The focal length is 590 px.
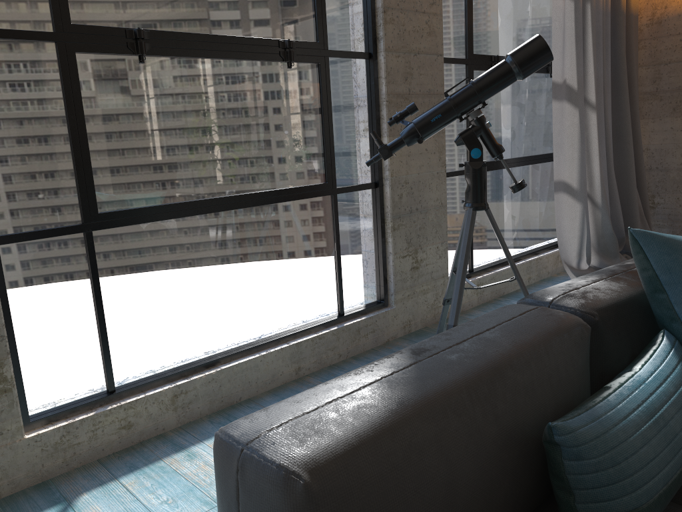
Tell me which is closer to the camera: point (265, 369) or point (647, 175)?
point (265, 369)

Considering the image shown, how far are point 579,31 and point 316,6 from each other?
6.50 feet

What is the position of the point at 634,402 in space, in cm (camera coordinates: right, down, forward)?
(52, 26, 104)

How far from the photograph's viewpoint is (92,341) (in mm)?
2105

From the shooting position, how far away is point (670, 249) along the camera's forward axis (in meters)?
1.27

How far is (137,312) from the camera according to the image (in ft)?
7.24

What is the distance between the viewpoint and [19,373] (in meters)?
1.93

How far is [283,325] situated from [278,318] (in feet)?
0.15

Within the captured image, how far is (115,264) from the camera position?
2.13 m

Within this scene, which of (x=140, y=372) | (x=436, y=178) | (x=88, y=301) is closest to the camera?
(x=88, y=301)

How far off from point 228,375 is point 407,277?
114 centimetres

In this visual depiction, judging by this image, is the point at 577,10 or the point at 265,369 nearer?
the point at 265,369

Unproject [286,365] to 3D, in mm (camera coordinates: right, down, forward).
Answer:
(-242, 485, 2631)

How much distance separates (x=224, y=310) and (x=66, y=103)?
987 mm

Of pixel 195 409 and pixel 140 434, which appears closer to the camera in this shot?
pixel 140 434

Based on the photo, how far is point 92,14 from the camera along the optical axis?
198cm

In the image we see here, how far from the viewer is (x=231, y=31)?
7.69 ft

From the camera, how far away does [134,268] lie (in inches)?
85.8

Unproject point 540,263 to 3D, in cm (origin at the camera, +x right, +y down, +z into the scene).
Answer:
(137, 5, 407)

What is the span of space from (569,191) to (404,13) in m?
1.76

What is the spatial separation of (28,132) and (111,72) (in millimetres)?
352

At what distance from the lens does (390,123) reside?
8.16ft

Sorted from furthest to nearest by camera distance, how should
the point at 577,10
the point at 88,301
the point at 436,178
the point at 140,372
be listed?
1. the point at 577,10
2. the point at 436,178
3. the point at 140,372
4. the point at 88,301
